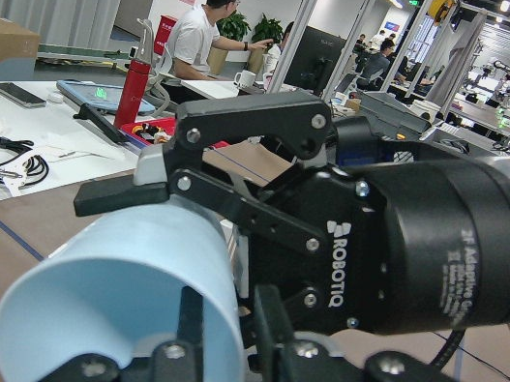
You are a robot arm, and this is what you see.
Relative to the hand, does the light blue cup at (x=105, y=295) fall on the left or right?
left
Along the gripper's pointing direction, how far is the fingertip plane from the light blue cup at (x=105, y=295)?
approximately 2.2 centimeters
